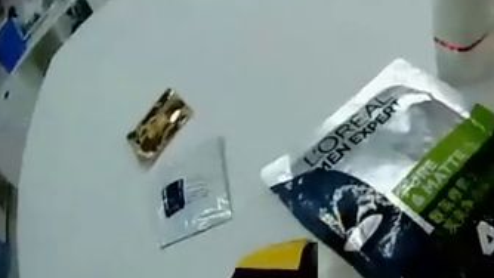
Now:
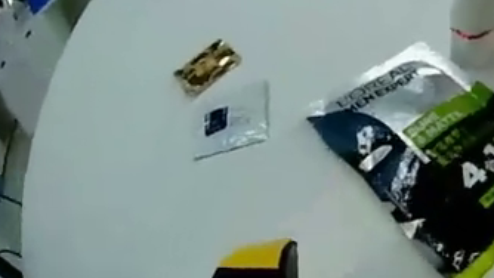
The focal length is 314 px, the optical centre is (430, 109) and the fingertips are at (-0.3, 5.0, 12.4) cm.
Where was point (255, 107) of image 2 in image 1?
[212, 173]
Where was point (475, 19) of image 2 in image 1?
[463, 24]
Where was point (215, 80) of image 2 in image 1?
[167, 142]
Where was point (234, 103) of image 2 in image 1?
[189, 171]
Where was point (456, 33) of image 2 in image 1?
[441, 45]
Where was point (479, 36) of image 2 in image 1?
[472, 46]
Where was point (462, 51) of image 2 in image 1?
[451, 64]
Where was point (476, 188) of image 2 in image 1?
out of view
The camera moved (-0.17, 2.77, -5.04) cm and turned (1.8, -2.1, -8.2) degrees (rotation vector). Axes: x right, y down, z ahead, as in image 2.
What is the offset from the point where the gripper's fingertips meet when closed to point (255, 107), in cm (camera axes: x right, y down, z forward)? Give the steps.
Match in image 1: (212, 173)
Lens distortion: too large to triangulate
Depth by eye ≈ 21.1 cm
Right of the camera ≈ -13.3 cm
Down from the camera ≈ -0.2 cm
From the fingertips = (right, down, depth) − fingertips = (-13.3, -0.2, 21.1) − (-0.3, 5.0, 12.4) = (-13.0, -5.2, 8.7) cm
Between the fingers? no
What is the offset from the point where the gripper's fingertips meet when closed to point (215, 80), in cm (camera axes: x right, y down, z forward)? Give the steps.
Match in image 1: (167, 142)
Lens distortion: too large to triangulate
Depth by eye ≈ 22.9 cm
Right of the camera ≈ -19.1 cm
Down from the camera ≈ -2.6 cm
From the fingertips = (right, down, depth) − fingertips = (-19.1, -2.6, 22.9) − (-0.3, 5.0, 12.4) = (-18.8, -7.6, 10.5) cm
Between the fingers? no
